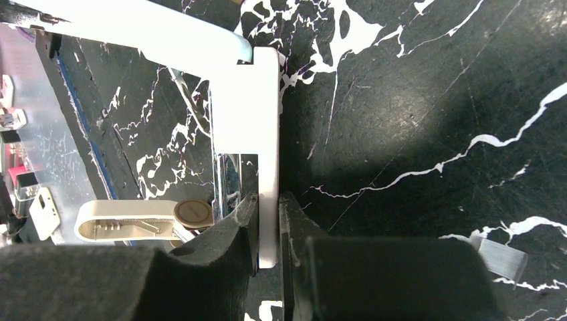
Along the camera's viewing axis, the spot at [481, 234] is 99mm out.
The depth of the spot at [547, 234] minus the depth of the spot at [120, 291] comes out to 57mm.
The distance separating the spot at [473, 112] and the spot at [547, 234] is roughly 43mm.
The Euclidean distance from the spot at [170, 116] to the spot at [120, 291] measures 195mm.
